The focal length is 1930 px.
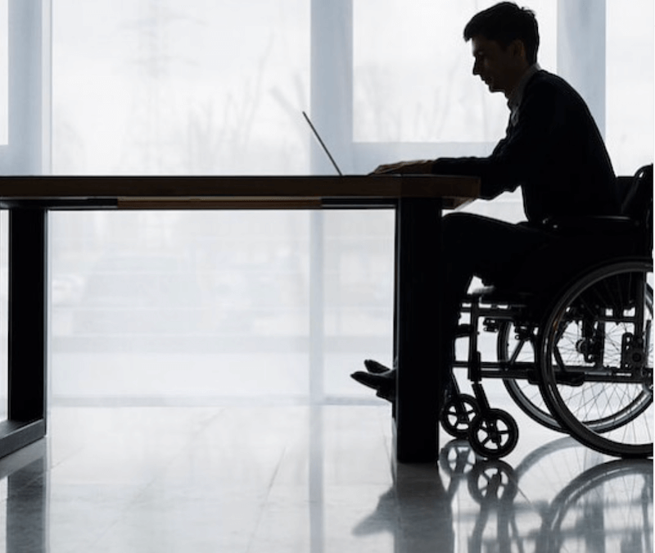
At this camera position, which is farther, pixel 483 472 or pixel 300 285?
pixel 300 285

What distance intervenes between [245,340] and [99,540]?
4.55 metres

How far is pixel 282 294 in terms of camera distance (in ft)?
24.9

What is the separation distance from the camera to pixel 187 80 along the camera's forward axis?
25.0ft

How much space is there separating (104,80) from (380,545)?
15.7 ft

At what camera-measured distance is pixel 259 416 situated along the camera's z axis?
630 cm

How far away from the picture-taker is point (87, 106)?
24.9 feet

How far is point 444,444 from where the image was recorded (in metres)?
5.12

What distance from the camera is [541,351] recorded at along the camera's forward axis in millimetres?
4522

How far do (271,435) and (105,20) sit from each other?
267 cm

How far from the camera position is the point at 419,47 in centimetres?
752

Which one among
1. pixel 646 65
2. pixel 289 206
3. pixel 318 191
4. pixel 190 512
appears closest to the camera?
pixel 190 512

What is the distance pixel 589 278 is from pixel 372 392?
320cm

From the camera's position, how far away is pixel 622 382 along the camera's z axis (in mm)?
4659

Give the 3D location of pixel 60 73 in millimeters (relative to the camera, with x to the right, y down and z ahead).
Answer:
(-1048, -799, 7604)

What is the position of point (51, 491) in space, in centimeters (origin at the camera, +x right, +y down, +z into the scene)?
(-55, 43, 388)

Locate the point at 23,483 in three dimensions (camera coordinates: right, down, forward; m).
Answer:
(-0.64, 0.43, 4.05)

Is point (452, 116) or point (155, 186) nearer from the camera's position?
point (155, 186)

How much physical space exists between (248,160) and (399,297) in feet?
10.6

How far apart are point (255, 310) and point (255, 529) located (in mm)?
4389

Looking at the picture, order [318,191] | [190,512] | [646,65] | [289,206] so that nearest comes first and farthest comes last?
[190,512] < [318,191] < [289,206] < [646,65]

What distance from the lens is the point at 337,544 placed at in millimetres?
3064

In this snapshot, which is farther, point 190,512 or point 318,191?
point 318,191
